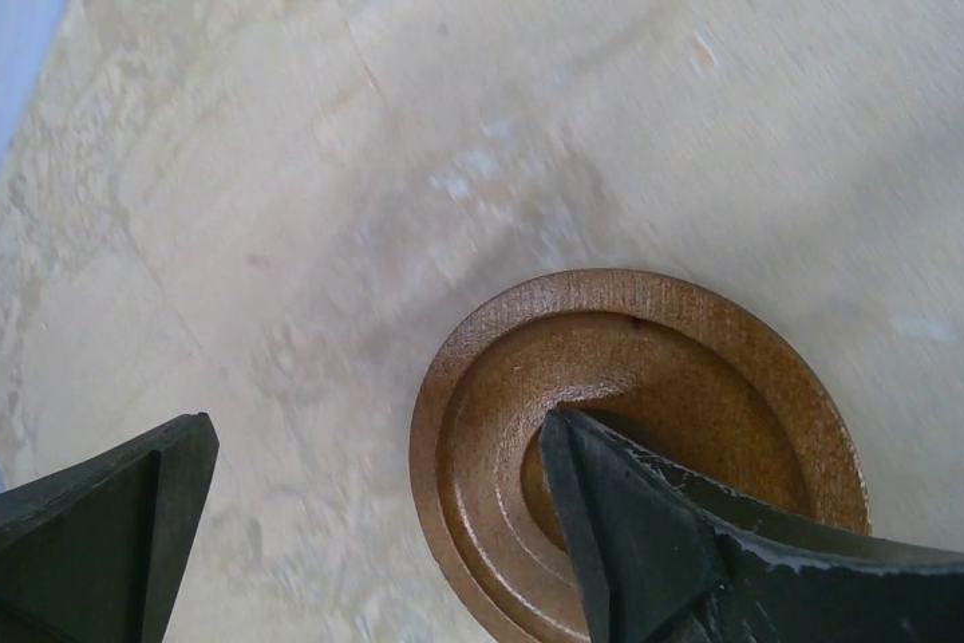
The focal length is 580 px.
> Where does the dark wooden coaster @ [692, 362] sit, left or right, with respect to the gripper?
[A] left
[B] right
[B] right
